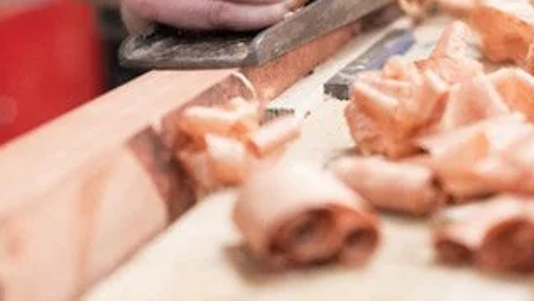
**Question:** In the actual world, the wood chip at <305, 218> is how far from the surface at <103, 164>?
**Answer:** 8.3 centimeters

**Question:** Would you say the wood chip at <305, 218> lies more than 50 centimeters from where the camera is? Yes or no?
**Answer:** yes

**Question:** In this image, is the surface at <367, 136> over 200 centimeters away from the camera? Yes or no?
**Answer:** no

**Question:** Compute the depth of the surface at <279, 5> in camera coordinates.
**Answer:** 91.7 centimeters

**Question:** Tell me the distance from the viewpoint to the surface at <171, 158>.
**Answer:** 79.6 centimeters

